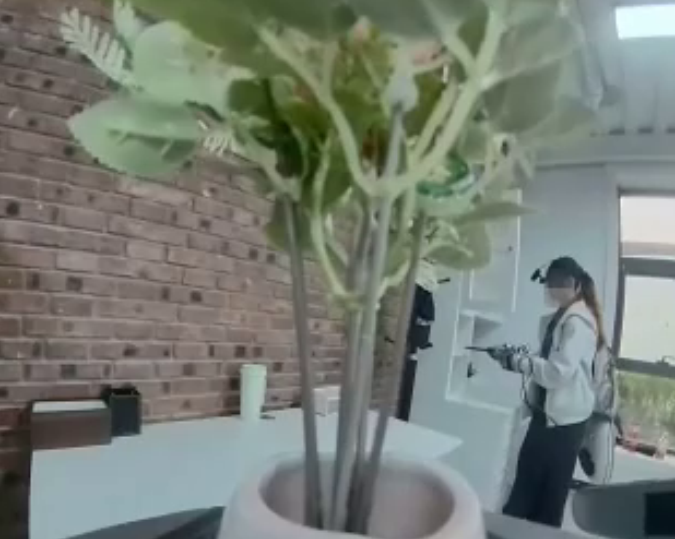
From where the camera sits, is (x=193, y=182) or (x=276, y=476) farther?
(x=193, y=182)

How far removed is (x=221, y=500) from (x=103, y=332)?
585 mm

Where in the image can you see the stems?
(344, 367)

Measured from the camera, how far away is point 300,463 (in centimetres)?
8.2

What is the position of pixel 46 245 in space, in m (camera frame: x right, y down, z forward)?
(-0.740, -0.103, 0.693)

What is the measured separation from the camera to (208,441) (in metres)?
0.778

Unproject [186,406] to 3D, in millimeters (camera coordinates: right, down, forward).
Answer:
(-492, 431, 936)

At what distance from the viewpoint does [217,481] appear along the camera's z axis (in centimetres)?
57.5

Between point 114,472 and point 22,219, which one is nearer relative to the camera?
point 114,472

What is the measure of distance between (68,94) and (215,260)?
26.22 inches

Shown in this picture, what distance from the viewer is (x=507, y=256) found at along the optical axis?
1642 millimetres

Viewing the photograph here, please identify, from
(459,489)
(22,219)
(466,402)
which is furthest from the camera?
(466,402)

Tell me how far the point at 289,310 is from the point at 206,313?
0.357 meters

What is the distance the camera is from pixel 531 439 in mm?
1449

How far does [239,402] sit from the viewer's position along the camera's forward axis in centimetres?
108.5

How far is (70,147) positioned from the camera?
2.461ft

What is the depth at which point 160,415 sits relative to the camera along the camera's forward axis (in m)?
0.869

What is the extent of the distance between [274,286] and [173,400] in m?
0.549
